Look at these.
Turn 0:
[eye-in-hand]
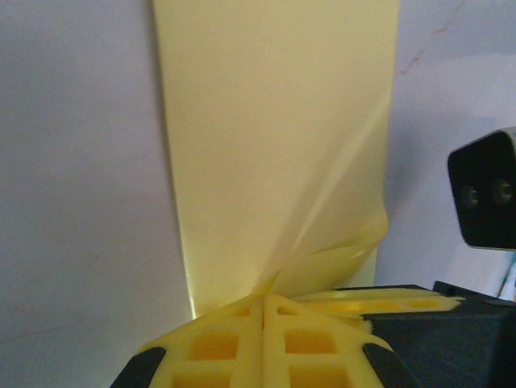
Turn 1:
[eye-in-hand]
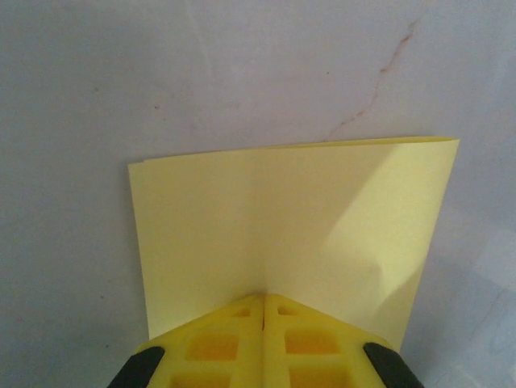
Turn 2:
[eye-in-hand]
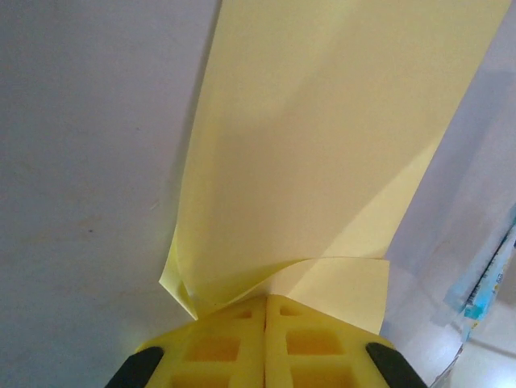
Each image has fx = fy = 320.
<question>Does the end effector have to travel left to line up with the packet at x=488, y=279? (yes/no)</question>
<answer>no</answer>
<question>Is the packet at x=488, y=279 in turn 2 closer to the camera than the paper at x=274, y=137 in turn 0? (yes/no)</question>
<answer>no</answer>
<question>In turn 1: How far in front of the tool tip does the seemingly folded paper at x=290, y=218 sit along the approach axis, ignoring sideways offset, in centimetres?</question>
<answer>0.6 centimetres</answer>
